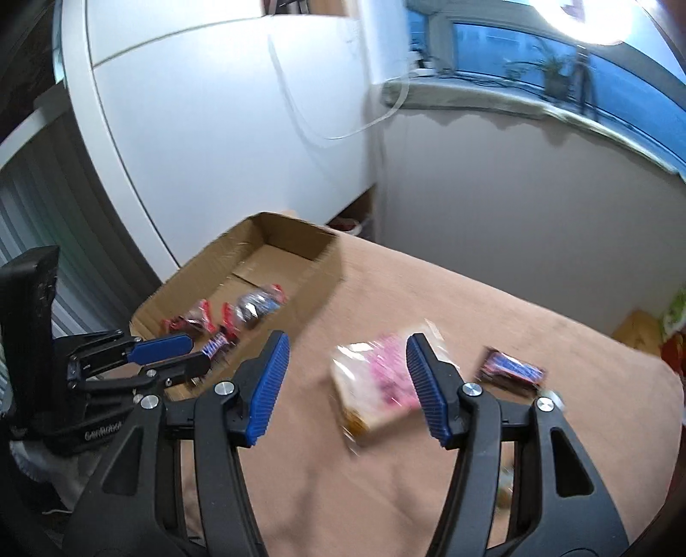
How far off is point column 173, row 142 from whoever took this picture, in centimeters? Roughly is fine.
29 cm
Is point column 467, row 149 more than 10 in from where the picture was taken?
yep
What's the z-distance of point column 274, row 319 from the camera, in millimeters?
240 mm
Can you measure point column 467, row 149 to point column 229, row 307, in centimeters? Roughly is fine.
63 cm
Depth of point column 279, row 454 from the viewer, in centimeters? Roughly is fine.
20 cm
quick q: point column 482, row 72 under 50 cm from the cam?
nope
